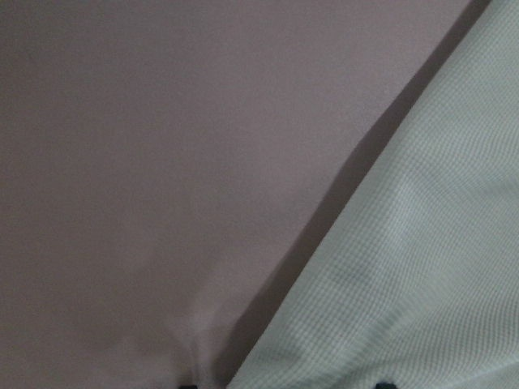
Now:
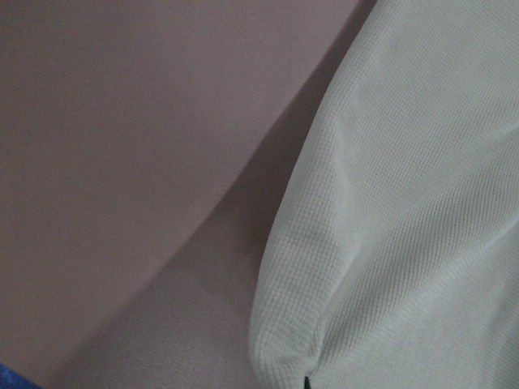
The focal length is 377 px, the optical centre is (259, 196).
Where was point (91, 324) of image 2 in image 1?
out of view
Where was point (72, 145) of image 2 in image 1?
[29, 261]
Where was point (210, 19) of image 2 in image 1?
[217, 98]
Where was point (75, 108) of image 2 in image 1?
[36, 212]
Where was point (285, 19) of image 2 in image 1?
[311, 97]
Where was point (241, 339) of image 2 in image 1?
out of view
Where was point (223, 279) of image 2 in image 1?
out of view
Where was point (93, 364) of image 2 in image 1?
out of view
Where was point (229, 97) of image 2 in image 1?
[238, 195]
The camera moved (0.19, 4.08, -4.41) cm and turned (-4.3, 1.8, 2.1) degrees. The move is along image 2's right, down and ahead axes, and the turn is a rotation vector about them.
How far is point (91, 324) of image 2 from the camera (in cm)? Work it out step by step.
Same point in image 1: out of view, so can't triangulate
Depth by eye ≈ 18.7 cm
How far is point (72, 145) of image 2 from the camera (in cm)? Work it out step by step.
Same point in image 1: (29, 261)
Lens distortion: small
With the camera's turn undone = (29, 261) rotated by (4.3, -1.8, -2.1) degrees = (17, 242)
Parallax in y = 242 − 145 = 97 px
Pixels from centre = 242 − 196 = 46 px
Depth = (focal length × move down − pixels from centre × move ahead) / parallax = (377 × 4.08 − 46 × (-4.41)) / 97 = (1538.16 − (-202.86)) / 97 = 1741.02 / 97 = 17.9 cm
